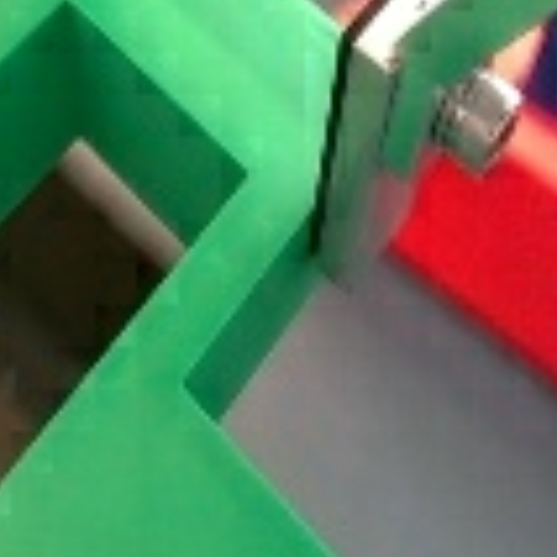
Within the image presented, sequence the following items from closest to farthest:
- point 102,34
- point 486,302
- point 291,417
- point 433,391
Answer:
point 102,34 < point 291,417 < point 433,391 < point 486,302

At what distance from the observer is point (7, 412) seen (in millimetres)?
225

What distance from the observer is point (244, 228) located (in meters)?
0.135

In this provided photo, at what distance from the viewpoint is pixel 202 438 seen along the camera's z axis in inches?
4.71

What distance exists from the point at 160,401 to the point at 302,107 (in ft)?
0.166

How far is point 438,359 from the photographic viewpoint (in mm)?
302

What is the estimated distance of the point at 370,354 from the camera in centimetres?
29.4

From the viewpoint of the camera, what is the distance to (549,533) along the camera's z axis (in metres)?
0.268

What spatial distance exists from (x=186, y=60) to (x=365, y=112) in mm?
44

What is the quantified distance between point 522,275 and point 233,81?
0.182m

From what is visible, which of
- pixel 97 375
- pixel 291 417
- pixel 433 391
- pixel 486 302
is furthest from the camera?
pixel 486 302

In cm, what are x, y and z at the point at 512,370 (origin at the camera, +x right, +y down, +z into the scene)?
(8.3, 2.5, 31.0)

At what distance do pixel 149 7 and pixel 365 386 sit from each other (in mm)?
155

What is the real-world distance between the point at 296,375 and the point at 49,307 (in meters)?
0.083

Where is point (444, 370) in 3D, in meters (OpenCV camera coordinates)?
(0.057, 0.024, 0.300)

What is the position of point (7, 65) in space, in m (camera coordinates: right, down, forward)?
(-0.050, -0.029, 0.145)

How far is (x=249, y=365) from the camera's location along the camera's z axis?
5.65 inches

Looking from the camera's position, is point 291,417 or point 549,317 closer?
point 291,417

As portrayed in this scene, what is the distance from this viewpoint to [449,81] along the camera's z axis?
0.116 m

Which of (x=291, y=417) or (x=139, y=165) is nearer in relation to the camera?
(x=139, y=165)

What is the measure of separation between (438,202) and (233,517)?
0.695 ft

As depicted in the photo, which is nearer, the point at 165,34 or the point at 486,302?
the point at 165,34

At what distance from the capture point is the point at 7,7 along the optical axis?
0.149 meters
